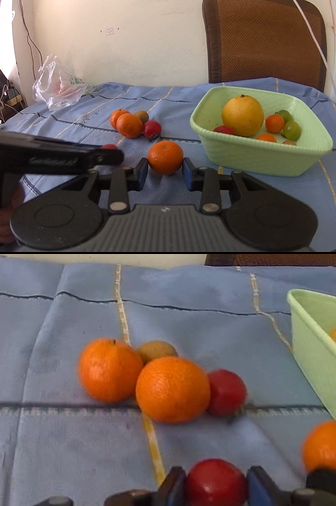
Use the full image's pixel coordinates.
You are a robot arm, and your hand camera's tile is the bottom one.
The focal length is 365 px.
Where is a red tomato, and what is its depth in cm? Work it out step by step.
Pixel: (227, 392)
Edges: (226, 416), (228, 370)
Size in pixels = √((228 - 226)² + (416 - 370)²) = 46 px
True size ≈ 2.8 cm
Distance = focal length × true size / size in pixels = 365 × 2.8 / 46 = 22.2 cm
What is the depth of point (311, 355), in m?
0.272
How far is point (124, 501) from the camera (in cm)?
9.5
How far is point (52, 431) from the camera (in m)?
0.176
